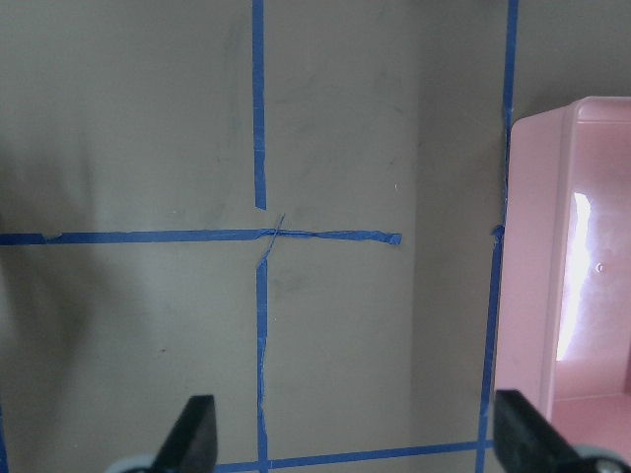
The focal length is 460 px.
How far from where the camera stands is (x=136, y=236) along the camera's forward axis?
0.41 metres

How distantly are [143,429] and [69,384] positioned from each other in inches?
3.15

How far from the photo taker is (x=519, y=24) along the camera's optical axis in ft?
1.38

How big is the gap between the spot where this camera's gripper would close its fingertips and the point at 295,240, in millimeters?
274

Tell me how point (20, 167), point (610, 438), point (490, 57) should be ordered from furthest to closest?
point (610, 438) > point (490, 57) > point (20, 167)

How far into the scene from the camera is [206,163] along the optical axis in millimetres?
403

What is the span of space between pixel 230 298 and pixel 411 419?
22.9cm

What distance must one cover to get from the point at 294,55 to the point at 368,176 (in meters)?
0.12

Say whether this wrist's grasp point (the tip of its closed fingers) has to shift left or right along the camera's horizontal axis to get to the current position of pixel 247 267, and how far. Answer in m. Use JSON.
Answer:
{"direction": "left", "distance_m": 0.076}

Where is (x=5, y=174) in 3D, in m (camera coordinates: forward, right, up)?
(0.382, -0.261, 0.053)

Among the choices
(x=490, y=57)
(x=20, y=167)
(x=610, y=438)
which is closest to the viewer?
(x=20, y=167)

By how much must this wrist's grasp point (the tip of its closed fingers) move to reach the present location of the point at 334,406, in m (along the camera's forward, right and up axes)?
(0.302, 0.006, -0.112)

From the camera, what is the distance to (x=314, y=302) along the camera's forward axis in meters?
0.44

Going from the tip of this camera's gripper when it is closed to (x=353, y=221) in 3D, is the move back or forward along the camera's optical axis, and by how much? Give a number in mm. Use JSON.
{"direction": "forward", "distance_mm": 271}

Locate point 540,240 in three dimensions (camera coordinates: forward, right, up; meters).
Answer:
(0.390, 0.191, -0.002)

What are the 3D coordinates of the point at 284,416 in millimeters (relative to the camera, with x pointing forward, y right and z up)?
(456, -32, -178)

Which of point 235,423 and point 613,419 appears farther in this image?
point 613,419

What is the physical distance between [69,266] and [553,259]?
411 millimetres

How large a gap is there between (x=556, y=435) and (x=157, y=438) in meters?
0.41

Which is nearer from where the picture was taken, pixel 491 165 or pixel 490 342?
pixel 491 165

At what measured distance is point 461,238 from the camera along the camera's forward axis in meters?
0.45

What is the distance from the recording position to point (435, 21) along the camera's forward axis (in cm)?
41.0

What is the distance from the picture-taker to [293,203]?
1.380 ft

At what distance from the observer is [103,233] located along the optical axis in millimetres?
401

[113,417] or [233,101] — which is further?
[113,417]

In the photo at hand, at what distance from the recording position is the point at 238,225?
41.7 centimetres

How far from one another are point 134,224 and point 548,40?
0.42 metres
